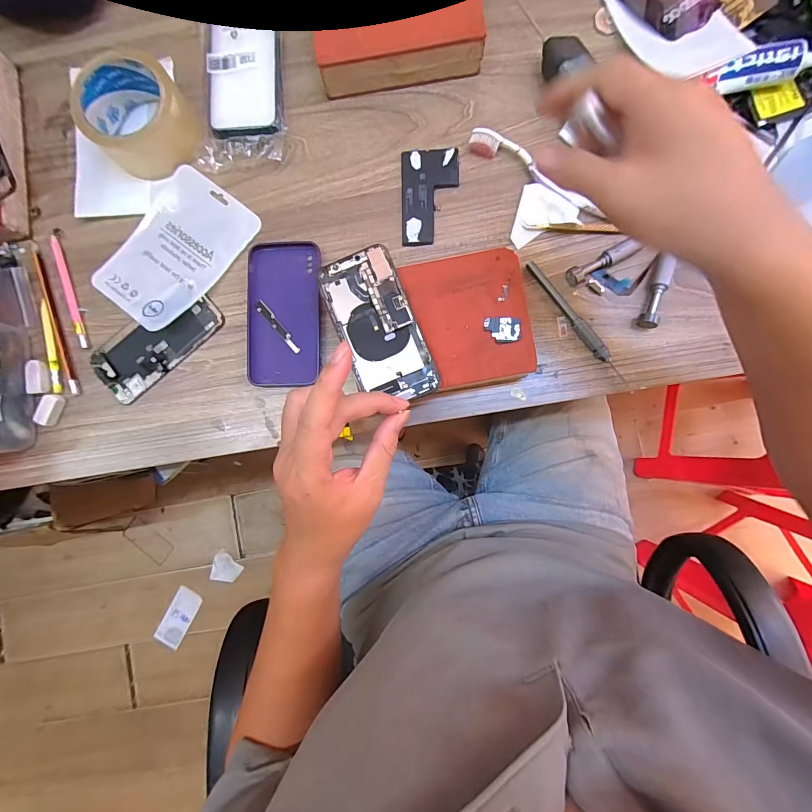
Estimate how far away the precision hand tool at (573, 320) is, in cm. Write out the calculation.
Edge pixels: (528, 262), (611, 366)
Real size across the line of sight ≈ 12.8 cm
Apparent size = sqrt((611 - 528)^2 + (366 - 262)^2) = 133 px
Focal length ≈ 380 px
Depth = focal length * real size / apparent size = 380 * 12.8 / 133 = 36.6 cm
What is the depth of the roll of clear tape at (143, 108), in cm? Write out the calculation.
Edge pixels: (91, 60), (172, 175)
Real size across the line of sight ≈ 13.9 cm
Apparent size = sqrt((172 - 91)^2 + (175 - 60)^2) = 141 px
Depth = focal length * real size / apparent size = 380 * 13.9 / 141 = 37.5 cm
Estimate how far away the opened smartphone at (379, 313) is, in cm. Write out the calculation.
Edge pixels: (349, 254), (409, 400)
Real size across the line of sight ≈ 14.0 cm
Apparent size = sqrt((409 - 349)^2 + (400 - 254)^2) = 158 px
Depth = focal length * real size / apparent size = 380 * 14.0 / 158 = 33.7 cm
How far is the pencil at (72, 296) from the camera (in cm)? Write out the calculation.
Edge pixels: (53, 231), (85, 349)
Real size across the line of sight ≈ 12.8 cm
Apparent size = sqrt((85 - 53)^2 + (349 - 231)^2) = 122 px
Depth = focal length * real size / apparent size = 380 * 12.8 / 122 = 39.9 cm
